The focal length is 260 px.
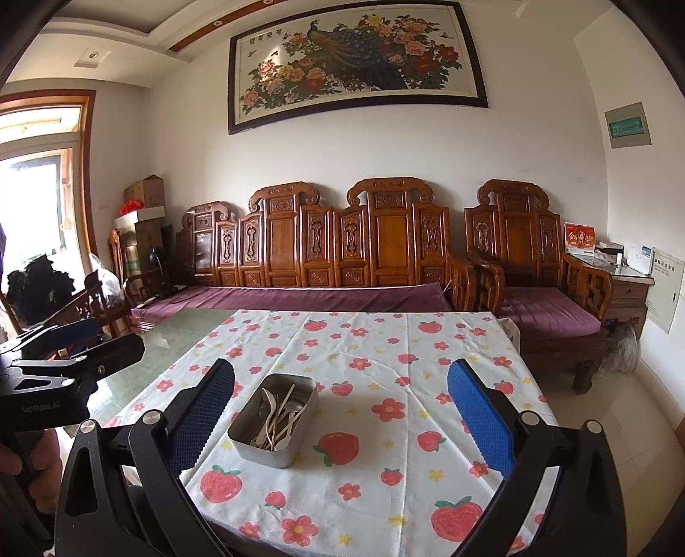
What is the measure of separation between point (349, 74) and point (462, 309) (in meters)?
1.57

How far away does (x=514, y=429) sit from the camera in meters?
0.06

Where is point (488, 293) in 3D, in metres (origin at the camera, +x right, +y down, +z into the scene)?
(0.653, 0.020, 1.043)

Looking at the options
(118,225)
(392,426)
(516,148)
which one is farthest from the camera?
(118,225)

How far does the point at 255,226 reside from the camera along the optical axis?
1.73 m

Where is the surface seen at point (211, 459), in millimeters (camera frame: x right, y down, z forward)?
(-242, 320, 374)

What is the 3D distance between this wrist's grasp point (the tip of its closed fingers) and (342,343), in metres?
0.65

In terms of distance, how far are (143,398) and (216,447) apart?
0.31 meters

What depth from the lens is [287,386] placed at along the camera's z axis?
560mm

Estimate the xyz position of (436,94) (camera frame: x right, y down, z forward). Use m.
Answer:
(0.587, -1.202, 1.226)

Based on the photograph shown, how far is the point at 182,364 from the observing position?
0.68 metres

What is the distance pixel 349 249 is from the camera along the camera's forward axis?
158.7cm

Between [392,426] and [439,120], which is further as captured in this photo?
[439,120]

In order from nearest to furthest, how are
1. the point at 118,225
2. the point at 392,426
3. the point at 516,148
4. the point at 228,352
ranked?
the point at 392,426 < the point at 228,352 < the point at 516,148 < the point at 118,225

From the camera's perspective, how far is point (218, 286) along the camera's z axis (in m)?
1.84

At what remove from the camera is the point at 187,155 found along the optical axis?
68.26 inches

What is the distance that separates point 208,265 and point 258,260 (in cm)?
48.2

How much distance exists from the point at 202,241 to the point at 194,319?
109.1 cm

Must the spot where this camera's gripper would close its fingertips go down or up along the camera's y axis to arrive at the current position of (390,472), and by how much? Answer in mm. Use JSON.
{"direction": "down", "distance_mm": 264}

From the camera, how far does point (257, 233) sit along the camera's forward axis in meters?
1.73

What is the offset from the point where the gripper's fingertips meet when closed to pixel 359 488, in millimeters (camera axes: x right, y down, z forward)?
(28, 276, 199)

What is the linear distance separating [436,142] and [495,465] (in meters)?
1.69

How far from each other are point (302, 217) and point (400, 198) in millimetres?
622

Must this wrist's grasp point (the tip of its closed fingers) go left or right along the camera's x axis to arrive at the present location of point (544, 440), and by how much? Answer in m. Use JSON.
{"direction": "right", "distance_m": 0.063}

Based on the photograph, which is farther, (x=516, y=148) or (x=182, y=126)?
(x=182, y=126)

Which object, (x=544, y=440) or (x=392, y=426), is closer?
(x=544, y=440)

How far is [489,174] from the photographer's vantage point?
1.33 meters
